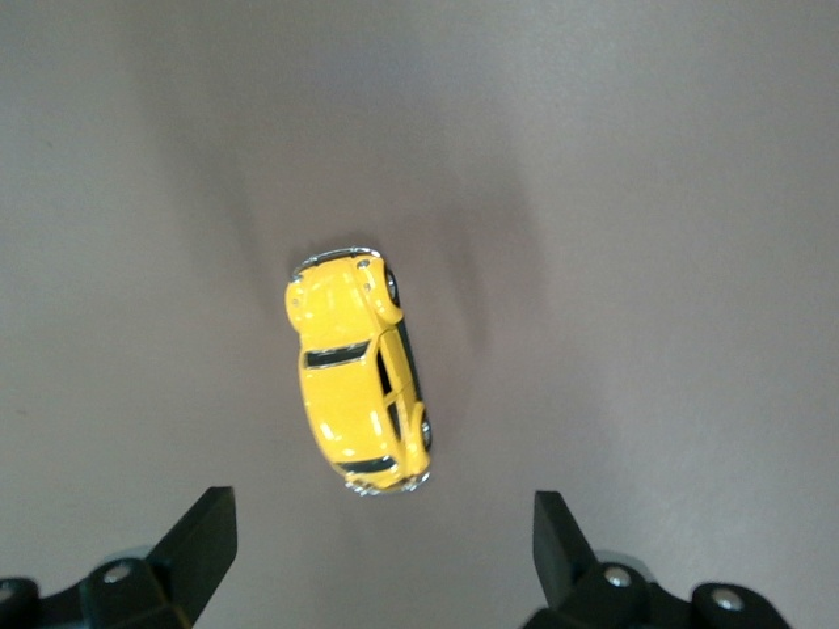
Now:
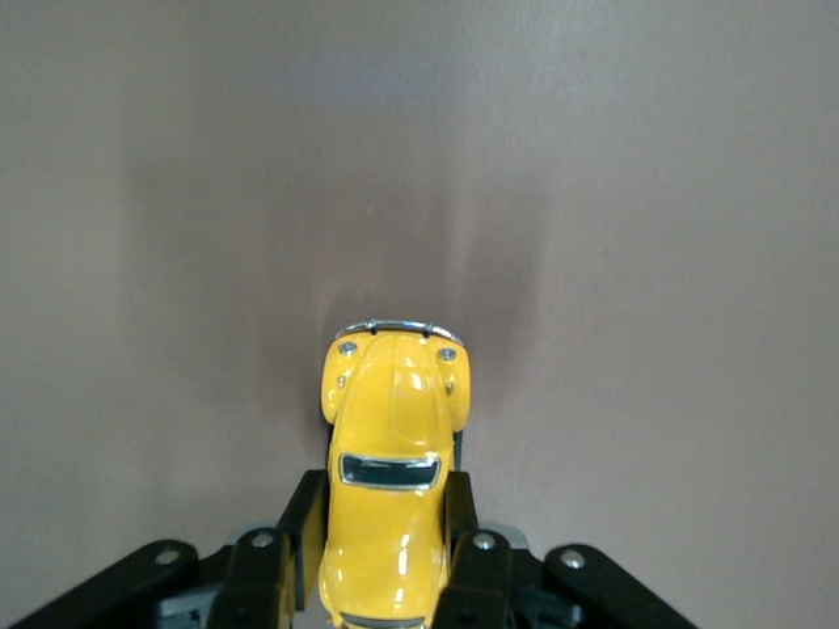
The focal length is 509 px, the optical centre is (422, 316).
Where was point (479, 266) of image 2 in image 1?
[394, 283]
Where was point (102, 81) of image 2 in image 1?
[130, 253]
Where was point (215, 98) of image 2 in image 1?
[192, 237]
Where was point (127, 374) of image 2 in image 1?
[211, 427]
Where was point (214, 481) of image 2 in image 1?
[285, 481]
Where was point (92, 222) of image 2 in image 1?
[157, 340]
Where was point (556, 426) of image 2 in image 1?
[496, 378]
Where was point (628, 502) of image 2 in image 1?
[575, 419]
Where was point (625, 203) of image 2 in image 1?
[481, 197]
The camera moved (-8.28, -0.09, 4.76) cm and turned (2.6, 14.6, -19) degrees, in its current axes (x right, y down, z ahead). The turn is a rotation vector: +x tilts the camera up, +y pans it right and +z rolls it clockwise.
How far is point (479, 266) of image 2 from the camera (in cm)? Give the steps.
Match in image 1: (394, 283)
Lens distortion: small
Corrected for the turn = (394, 283) rotated by (-2.6, -14.6, 19) degrees = (271, 275)
Disparity in x = 271 - 479 = -208 px
Pixels from centre = 271 - 422 = -151 px
Depth = (focal length · move right - pixels from centre · move ahead) / disparity = (509 · (-8.28) - (-151) · 4.76) / (-208) = (-4214.52 - (-718.76)) / (-208) = -3495.76 / (-208) = 16.8 cm
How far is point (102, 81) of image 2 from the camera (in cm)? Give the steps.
Match in image 1: (130, 253)
Lens distortion: small
Corrected for the turn = (130, 253) rotated by (-2.6, -14.6, 19) degrees = (-26, 133)
Disparity in x = -26 - 102 = -128 px
Pixels from centre = -26 - 422 = -448 px
Depth = (focal length · move right - pixels from centre · move ahead) / disparity = (509 · (-8.28) - (-448) · 4.76) / (-128) = (-4214.52 - (-2132.48)) / (-128) = -2082.04 / (-128) = 16.3 cm
